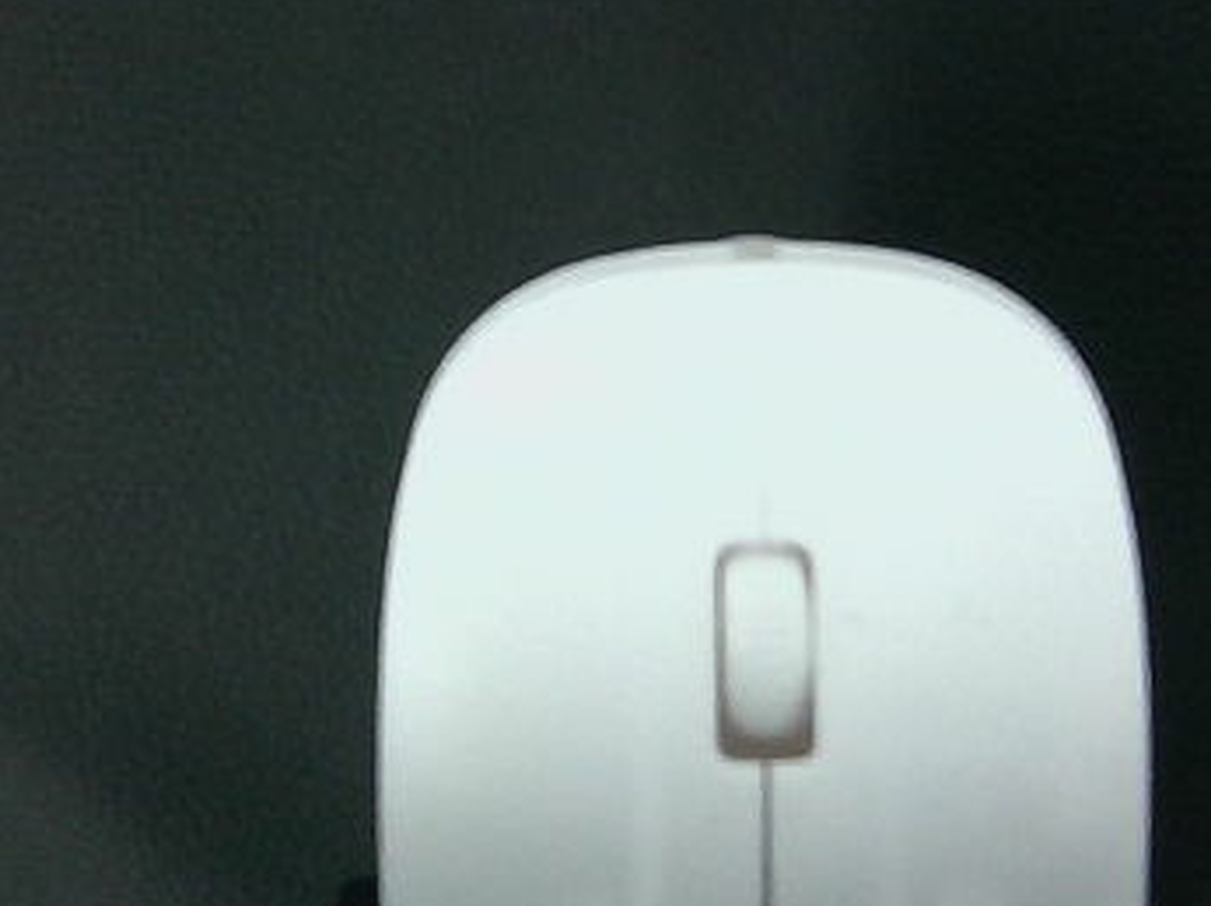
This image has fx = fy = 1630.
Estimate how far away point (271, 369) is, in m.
0.188
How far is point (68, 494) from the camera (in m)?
0.191
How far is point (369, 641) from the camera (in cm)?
19.1
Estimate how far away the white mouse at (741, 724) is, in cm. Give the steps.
Real span ≈ 5.8 cm
Edges: (383, 724), (1146, 724)
Span in the image = 1146 - 383 = 763 px
Distance = focal length * real span / span in the image = 1630 * 5.8 / 763 = 12.4 cm
